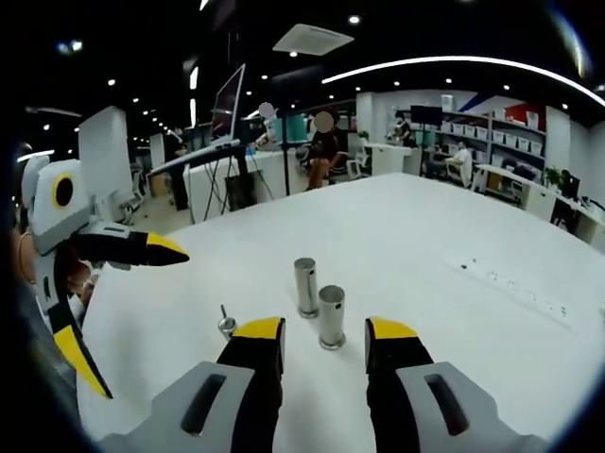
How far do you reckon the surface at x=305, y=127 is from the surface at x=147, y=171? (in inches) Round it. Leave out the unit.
171
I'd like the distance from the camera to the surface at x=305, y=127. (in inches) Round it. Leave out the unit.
64
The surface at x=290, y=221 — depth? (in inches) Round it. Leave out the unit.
17
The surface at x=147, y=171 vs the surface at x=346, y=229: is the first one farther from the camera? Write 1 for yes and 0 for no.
1
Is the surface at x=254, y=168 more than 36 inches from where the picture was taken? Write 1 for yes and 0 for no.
1
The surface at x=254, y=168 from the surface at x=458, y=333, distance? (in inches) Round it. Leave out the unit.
79
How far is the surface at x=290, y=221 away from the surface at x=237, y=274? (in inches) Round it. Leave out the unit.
7
